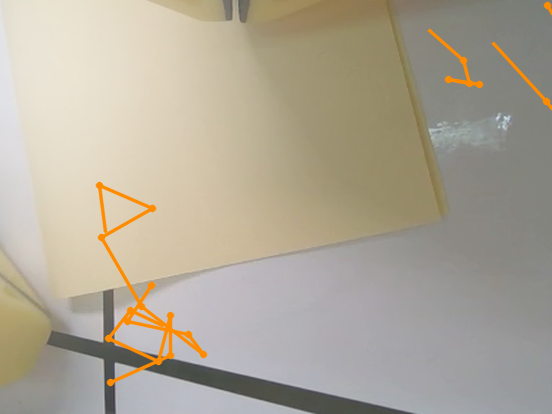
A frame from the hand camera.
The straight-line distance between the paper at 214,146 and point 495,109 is 51 mm.
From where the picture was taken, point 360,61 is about 83 mm away.
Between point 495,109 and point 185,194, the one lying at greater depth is point 185,194.
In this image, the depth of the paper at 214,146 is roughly 100 mm.
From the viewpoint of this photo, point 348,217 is 85 mm away.
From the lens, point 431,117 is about 78 mm away.
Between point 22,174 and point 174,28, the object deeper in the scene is point 22,174.
